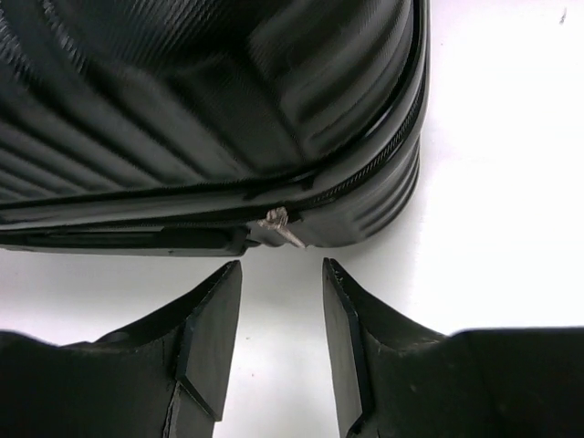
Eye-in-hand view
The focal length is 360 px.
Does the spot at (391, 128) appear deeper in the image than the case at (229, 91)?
yes
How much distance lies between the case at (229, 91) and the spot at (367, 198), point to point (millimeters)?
86 mm
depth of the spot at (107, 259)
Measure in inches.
12.7 in
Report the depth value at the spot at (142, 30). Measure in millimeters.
74 mm
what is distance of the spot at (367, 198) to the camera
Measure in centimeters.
15.6 cm
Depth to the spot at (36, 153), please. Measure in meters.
0.118 m
